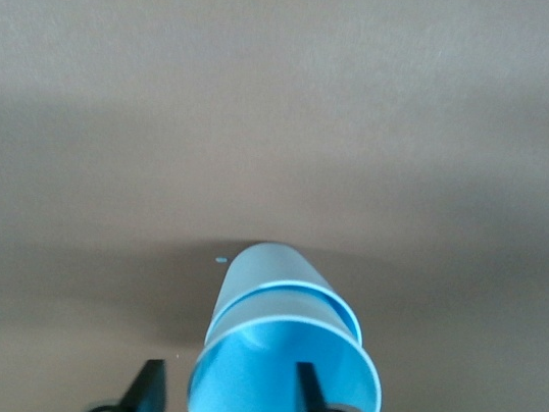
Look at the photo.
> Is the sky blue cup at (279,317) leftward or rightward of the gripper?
right
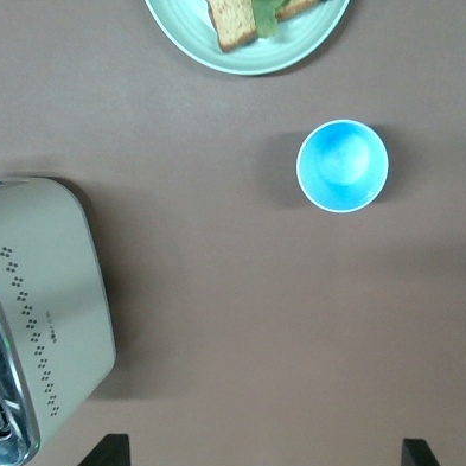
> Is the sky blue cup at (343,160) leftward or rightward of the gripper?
right
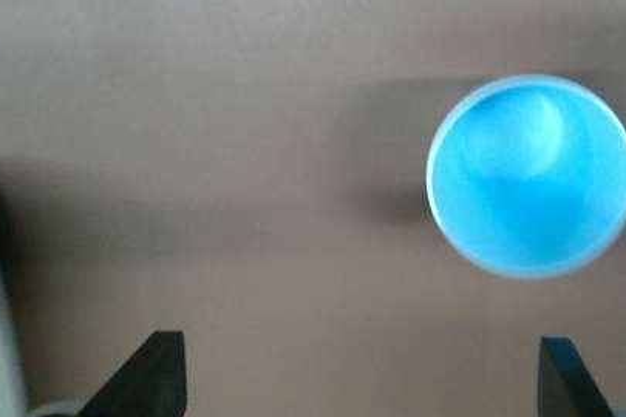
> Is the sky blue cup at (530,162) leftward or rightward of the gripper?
right
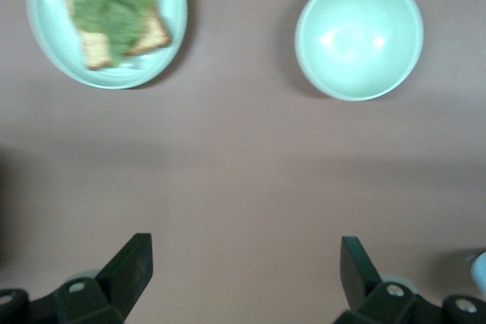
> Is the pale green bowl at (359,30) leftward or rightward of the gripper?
right
